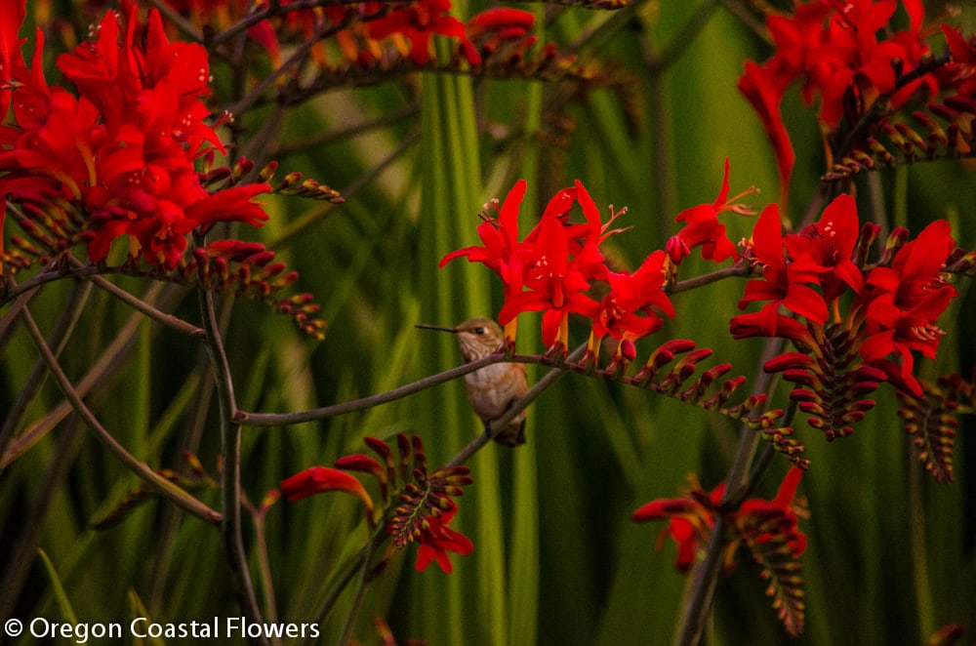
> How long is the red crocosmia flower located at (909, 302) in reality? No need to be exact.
3 in
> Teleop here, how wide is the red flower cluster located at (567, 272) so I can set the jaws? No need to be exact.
4 in
